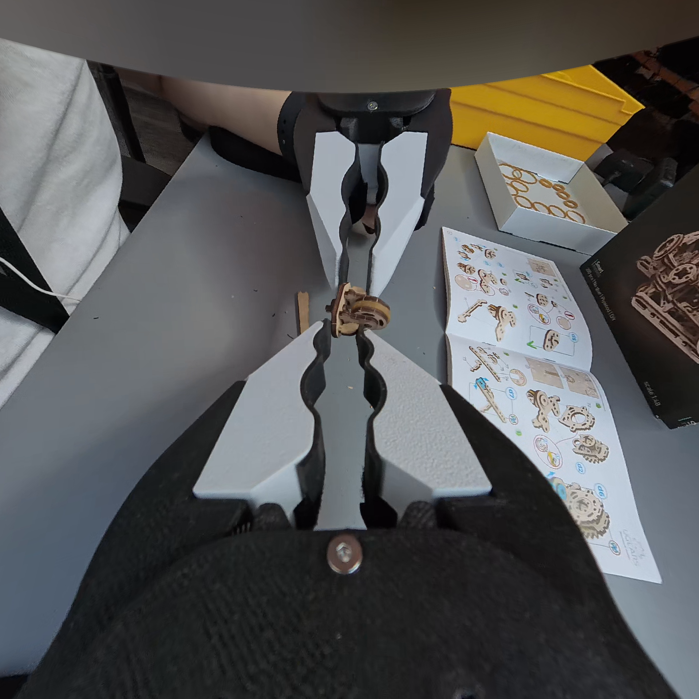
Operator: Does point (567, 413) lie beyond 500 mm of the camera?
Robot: no
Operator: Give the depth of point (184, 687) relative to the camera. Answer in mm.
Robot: ~38 mm
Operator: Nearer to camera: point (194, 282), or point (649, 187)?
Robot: point (194, 282)
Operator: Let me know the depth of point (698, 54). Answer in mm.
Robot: ~1495 mm
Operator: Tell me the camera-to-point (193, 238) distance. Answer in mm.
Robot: ~246 mm
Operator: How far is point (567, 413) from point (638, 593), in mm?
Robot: ~112 mm
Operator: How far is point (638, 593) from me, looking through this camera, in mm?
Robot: ~180 mm
